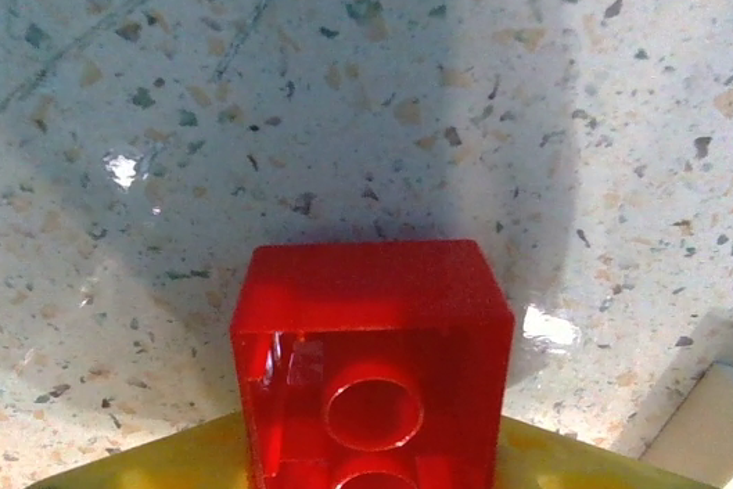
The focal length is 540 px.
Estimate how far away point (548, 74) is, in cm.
7.2
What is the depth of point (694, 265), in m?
0.086
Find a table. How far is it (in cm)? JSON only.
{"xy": [336, 76], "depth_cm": 7.0}
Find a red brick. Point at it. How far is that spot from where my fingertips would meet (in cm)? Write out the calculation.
Where the fingertips would meet: pixel (370, 439), depth ≈ 9.3 cm
Red brick: pixel (370, 367), depth ≈ 7.1 cm
Ahead = object depth - fingertip depth = 7.1 - 9.3 = -2.2 cm
Right of the fingertips ≈ 0.0 cm
Down from the fingertips ≈ -1.8 cm
Total distance = √(ahead² + right² + down²) = √((-2.2)² + 0.0² + (-1.8)²) = 2.8 cm
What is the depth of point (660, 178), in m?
0.079
